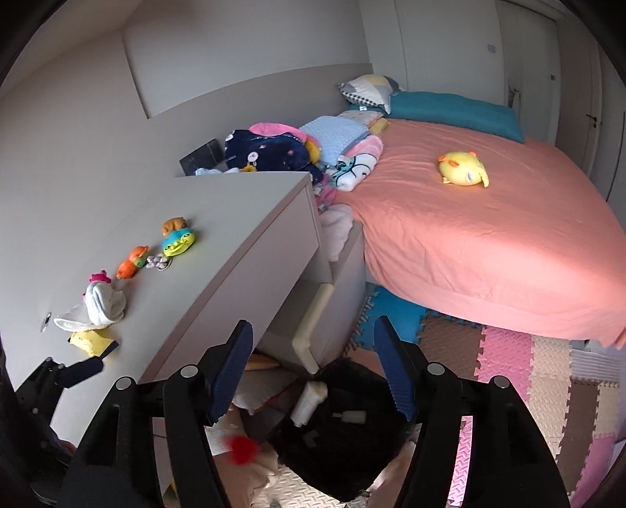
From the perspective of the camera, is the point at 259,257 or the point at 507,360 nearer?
the point at 259,257

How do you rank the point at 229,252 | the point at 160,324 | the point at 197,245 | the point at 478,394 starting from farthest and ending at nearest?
1. the point at 197,245
2. the point at 229,252
3. the point at 160,324
4. the point at 478,394

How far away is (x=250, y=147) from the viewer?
67.7 cm

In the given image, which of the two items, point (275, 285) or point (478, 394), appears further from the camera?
point (275, 285)

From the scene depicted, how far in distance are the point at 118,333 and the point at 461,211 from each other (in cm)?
92.2

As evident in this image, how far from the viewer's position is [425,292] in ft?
2.795

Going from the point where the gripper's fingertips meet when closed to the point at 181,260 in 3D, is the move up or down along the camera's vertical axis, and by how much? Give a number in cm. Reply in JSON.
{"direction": "up", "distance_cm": 4.0}

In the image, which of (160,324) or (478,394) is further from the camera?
(160,324)

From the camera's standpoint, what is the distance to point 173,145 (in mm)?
595

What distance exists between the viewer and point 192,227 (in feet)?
1.222

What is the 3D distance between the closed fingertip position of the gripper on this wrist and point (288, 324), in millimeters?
475

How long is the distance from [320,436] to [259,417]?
0.788ft

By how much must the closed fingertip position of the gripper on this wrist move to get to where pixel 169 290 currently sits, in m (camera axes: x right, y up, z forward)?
(-0.190, 0.001, 0.147)

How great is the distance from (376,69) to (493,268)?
2.591 metres

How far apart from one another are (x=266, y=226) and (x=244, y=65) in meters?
0.870

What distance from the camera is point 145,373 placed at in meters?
0.197

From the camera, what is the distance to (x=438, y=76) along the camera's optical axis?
174.0 cm

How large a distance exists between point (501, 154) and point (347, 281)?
1208mm

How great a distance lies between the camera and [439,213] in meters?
0.697

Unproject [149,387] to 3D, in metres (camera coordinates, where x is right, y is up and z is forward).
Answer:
(-0.058, -0.044, 0.062)

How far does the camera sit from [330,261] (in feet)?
2.283

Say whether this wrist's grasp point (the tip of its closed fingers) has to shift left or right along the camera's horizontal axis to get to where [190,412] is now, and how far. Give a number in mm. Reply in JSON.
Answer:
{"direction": "left", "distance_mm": 36}

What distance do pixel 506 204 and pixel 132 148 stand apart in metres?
1.251

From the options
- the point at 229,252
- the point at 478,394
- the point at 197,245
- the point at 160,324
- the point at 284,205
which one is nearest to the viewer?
the point at 478,394

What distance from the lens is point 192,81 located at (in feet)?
1.825

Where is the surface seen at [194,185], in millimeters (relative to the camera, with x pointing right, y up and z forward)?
(-294, 194, 524)

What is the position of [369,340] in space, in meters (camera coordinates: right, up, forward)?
(0.236, -0.322, 0.947)
